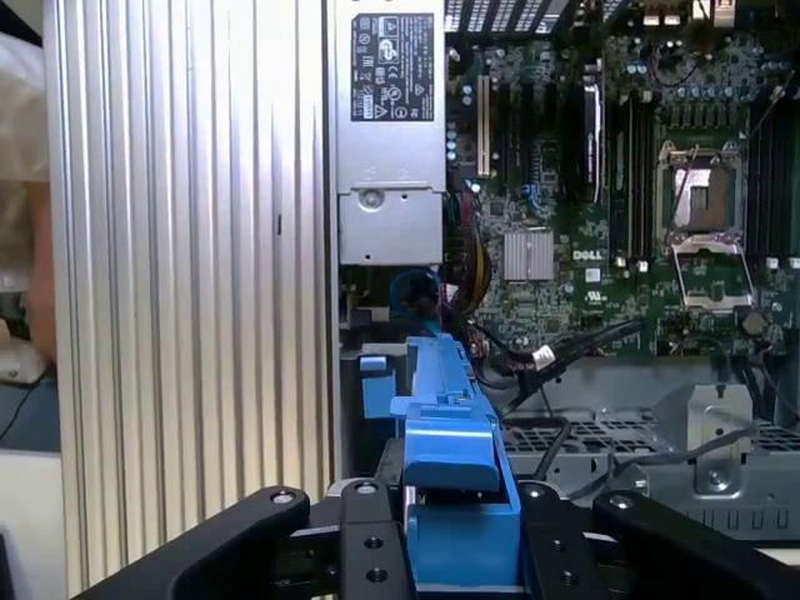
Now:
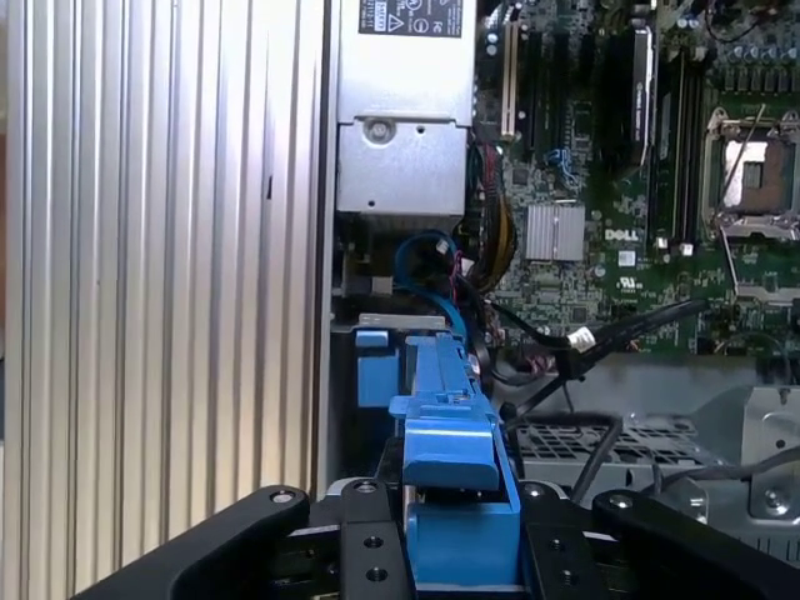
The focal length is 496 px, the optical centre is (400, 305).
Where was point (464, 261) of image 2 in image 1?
[449, 288]
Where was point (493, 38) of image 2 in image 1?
[467, 89]
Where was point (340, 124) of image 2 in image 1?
[340, 194]
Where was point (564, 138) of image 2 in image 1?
[533, 174]
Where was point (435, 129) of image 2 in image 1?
[416, 195]
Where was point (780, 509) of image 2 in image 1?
[721, 486]
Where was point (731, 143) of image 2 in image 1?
[679, 171]
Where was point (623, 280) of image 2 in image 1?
[590, 294]
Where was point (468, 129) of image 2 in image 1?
[442, 193]
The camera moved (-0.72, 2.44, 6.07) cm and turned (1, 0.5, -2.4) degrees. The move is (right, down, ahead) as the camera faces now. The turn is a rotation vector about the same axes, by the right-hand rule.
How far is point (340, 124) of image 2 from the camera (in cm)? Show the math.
Match in image 1: (340, 194)
Lens distortion: small
Without the rotation = (340, 194) rotated by (-1, -0.5, 2.4) degrees = (340, 200)
Disparity in y = 200 - 124 = 76 px
Pixels from centre = 200 - 305 = -105 px
Depth = (focal length · move down - pixels from centre · move ahead) / disparity = (496 · 2.44 - (-105) · 6.07) / 76 = (1210.24 - (-637.35)) / 76 = 1847.59 / 76 = 24.3 cm
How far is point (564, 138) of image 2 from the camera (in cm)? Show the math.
Match in image 1: (533, 174)
Lens distortion: small
Without the rotation = (533, 174) rotated by (-1, -0.5, 2.4) degrees = (533, 189)
Disparity in y = 189 - 138 = 51 px
Pixels from centre = 189 - 305 = -116 px
Depth = (focal length · move down - pixels from centre · move ahead) / disparity = (496 · 2.44 - (-116) · 6.07) / 51 = (1210.24 - (-704.12)) / 51 = 1914.36 / 51 = 37.5 cm
